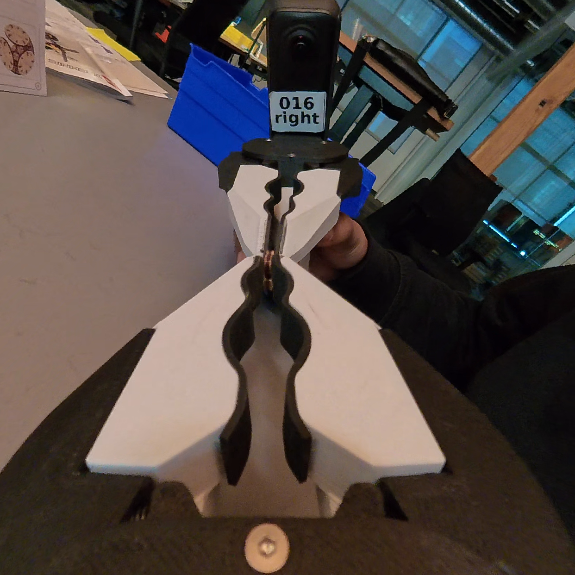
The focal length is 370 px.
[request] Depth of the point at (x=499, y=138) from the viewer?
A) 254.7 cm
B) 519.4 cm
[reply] A
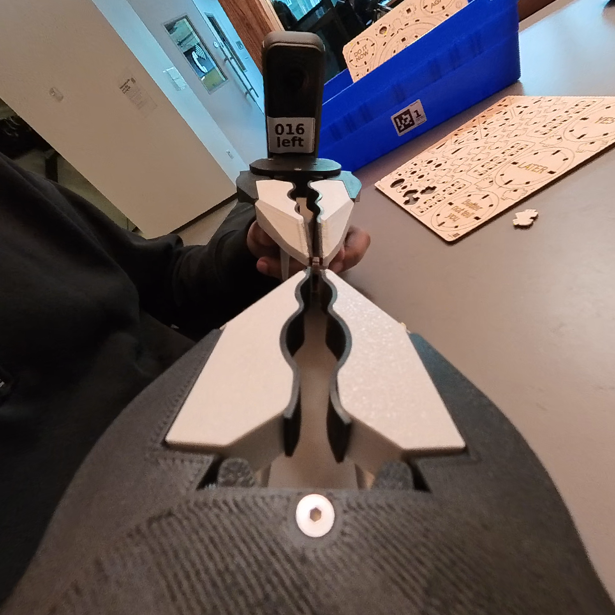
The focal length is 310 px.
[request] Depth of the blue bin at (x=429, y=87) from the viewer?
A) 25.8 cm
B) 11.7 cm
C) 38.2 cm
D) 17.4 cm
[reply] C
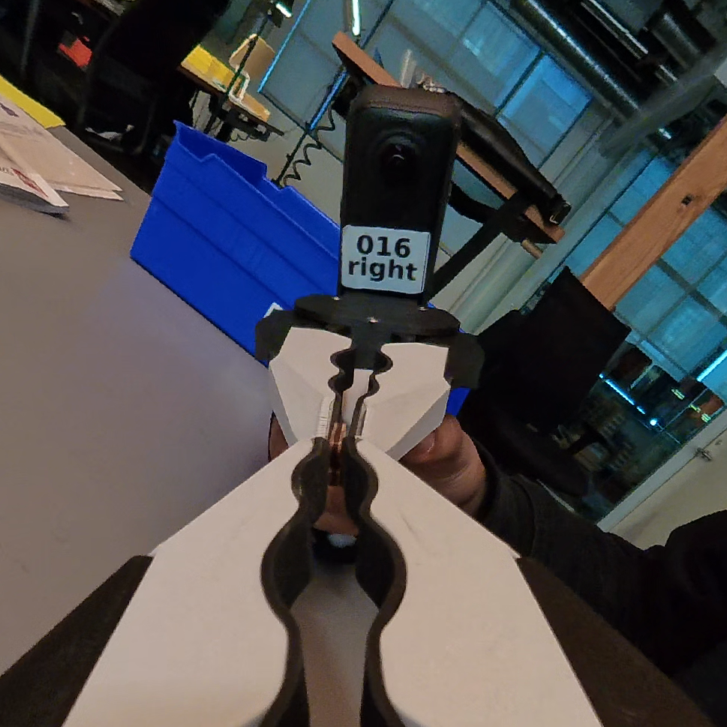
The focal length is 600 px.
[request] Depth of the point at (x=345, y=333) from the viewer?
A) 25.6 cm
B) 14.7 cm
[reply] A
